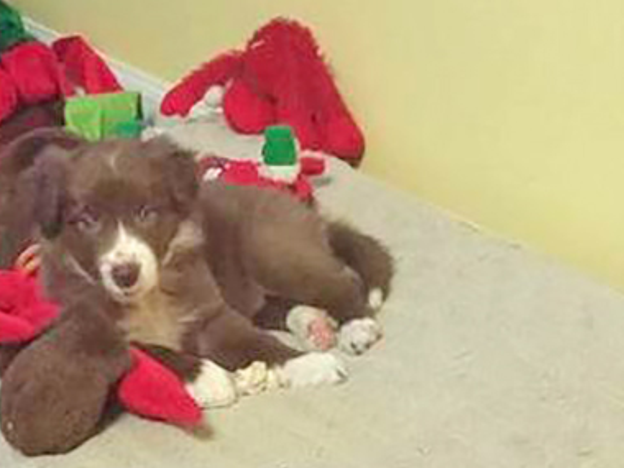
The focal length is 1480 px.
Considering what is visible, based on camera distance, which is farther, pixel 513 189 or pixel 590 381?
pixel 513 189

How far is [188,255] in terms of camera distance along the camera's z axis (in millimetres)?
1555

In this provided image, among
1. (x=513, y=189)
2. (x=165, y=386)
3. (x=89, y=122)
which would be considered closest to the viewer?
(x=165, y=386)

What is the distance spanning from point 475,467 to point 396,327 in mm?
283

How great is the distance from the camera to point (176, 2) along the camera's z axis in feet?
7.95

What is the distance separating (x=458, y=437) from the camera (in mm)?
1517

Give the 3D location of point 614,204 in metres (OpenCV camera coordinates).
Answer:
(0.36, -0.04, 1.80)

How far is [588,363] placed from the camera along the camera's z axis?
1631mm

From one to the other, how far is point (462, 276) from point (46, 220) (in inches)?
21.8

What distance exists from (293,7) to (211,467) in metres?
0.92

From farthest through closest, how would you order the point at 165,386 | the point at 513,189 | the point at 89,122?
the point at 89,122 → the point at 513,189 → the point at 165,386

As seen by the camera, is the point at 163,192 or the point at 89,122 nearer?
the point at 163,192

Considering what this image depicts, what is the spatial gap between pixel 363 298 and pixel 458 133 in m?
0.35

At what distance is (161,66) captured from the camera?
2512 millimetres

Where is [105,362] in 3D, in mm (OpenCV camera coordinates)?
(-209, 130, 1495)

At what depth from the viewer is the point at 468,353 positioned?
5.45ft

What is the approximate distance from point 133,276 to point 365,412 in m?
0.29

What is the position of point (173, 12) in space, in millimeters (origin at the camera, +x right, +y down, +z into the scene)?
(-229, -367, 2439)

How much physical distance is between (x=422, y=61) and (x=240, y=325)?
0.56 metres

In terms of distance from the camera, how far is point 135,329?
1.57 metres

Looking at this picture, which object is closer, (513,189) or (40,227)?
(40,227)

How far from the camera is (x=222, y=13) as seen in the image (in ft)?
7.66

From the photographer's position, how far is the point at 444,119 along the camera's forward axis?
199cm
